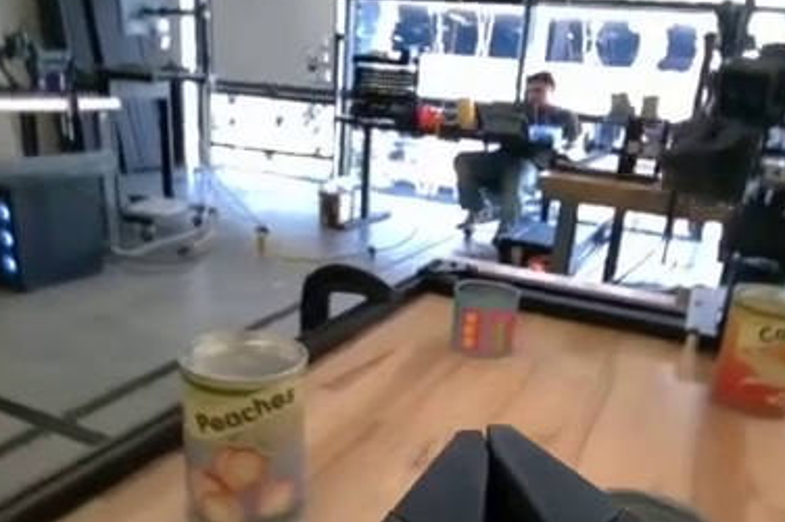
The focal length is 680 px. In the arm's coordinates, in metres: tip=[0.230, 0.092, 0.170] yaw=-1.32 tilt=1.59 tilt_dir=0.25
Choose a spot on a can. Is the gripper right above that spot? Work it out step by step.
Can: at (241, 366)
Going straight down, the gripper lands: below the picture
Gap right in the picture ≈ -0.098 m
Gap up in the picture ≈ 0.239 m
Picture right, in the arm's axes = (cos(yaw), sin(yaw)) = (cos(-1.32), sin(-1.32)) = (0.248, -0.969)
Picture up, in the arm's axes = (-sin(yaw), cos(yaw)) = (0.969, 0.248)
Move = gap right * picture right + gap up * picture up = -0.098 * (0.248, -0.969) + 0.239 * (0.969, 0.248) = (0.207, 0.154) m
New position = tip + move = (0.230, 0.092) + (0.207, 0.154) = (0.437, 0.246) m
Distance to move = sqrt(0.207^2 + 0.154^2) = 0.258 m
Lined up (within 0.02 m)? 0.258 >= 0.02, so no
